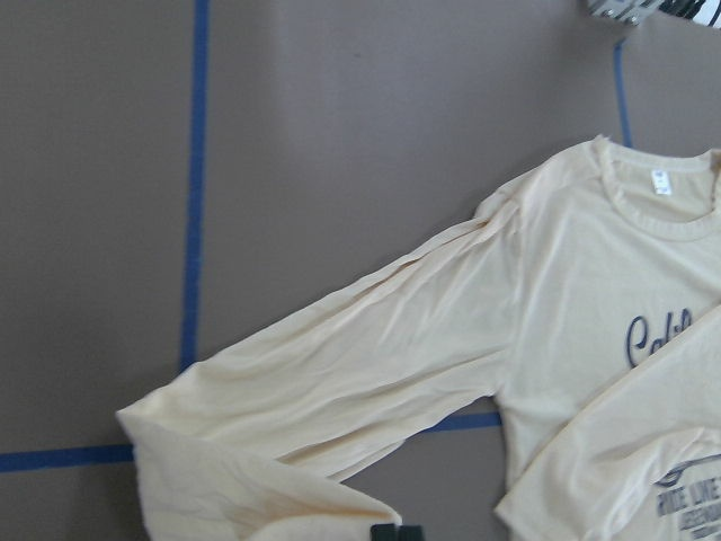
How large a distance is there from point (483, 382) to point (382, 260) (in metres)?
0.117

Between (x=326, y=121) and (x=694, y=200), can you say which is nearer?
(x=326, y=121)

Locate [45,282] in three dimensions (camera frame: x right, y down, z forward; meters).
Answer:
(-0.183, 0.005, 0.304)

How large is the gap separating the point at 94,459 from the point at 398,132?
0.988ft

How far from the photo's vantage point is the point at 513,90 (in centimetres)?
45.7

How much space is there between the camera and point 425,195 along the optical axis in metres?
0.404

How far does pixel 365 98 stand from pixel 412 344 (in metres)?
0.191

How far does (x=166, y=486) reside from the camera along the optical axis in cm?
26.6

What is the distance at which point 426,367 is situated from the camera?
1.215 ft

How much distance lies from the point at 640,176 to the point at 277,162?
0.342 metres

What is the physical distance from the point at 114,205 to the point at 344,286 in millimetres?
156

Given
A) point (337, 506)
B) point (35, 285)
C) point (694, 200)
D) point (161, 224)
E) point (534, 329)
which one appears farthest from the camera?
point (694, 200)

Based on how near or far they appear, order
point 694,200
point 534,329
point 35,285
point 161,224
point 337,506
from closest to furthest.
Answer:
point 337,506
point 35,285
point 161,224
point 534,329
point 694,200

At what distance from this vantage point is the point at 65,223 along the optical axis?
0.313 m

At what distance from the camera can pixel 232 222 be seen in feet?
1.143

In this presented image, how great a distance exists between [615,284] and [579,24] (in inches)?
10.03

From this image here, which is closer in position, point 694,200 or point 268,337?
point 268,337

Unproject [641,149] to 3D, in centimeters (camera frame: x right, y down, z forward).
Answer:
(26.7, -11.8, 49.8)

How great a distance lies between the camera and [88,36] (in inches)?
13.40

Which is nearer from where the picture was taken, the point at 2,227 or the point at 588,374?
the point at 2,227

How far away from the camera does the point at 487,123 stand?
44.0 cm

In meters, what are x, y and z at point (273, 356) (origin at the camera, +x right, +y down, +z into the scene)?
(-0.056, 0.053, 0.333)

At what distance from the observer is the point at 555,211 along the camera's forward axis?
1.462 ft
